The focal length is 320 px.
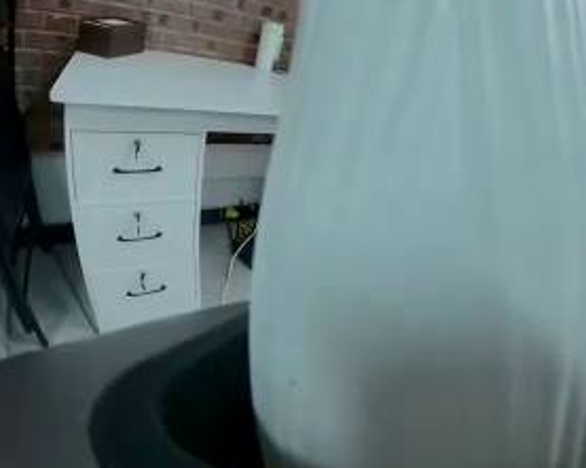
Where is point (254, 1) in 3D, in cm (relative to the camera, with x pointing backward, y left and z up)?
(-117.6, 23.4, 92.4)

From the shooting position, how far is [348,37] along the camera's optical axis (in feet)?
0.199

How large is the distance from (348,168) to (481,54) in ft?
0.118

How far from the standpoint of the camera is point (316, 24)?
66 mm

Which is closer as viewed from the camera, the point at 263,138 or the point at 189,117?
the point at 189,117

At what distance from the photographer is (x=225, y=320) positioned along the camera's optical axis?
9.4 cm

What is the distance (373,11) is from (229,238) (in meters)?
1.571

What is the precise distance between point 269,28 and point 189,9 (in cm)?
32.3

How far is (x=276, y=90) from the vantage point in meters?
1.083

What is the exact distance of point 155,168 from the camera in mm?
866

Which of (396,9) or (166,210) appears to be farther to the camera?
(166,210)

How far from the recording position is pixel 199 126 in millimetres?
828

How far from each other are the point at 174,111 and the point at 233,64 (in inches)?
25.22

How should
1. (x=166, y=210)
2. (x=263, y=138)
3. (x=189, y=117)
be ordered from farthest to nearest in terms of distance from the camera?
(x=263, y=138) → (x=166, y=210) → (x=189, y=117)

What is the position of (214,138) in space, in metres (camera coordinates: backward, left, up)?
(-1.414, 0.347, 0.388)

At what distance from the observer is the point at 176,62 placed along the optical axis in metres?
1.080

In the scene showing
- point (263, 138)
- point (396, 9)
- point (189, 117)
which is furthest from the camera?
point (263, 138)

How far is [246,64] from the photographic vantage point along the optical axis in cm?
134.2

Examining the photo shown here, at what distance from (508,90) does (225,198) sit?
5.378 feet

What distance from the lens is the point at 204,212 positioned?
164.1cm

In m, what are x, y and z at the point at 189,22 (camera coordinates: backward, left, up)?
(-1.145, 0.464, 0.767)

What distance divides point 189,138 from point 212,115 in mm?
94

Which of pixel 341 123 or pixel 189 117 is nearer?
pixel 341 123
